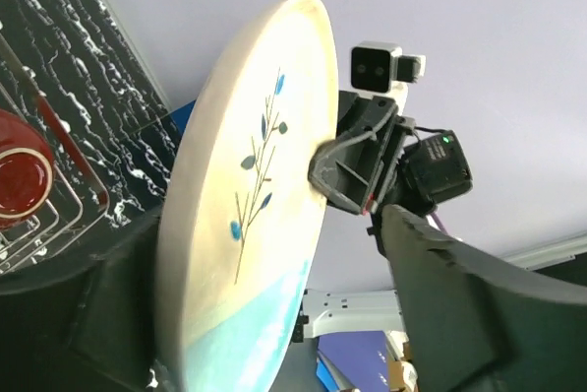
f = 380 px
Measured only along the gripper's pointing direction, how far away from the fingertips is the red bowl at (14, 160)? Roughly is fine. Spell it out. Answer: Five inches
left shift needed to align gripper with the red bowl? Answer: Yes
